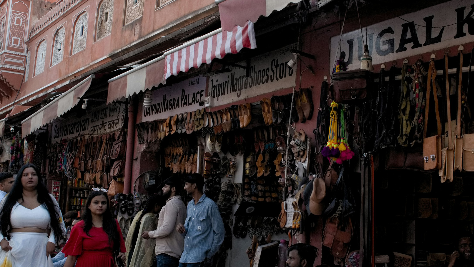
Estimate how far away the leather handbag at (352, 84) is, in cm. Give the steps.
Edges: (331, 80), (372, 80)
True span: about 34.6 cm
Apparent span = 372 - 331 = 41 px
Focal length: about 590 px
Depth = focal length * true span / apparent span = 590 * 34.6 / 41 = 497.9 cm
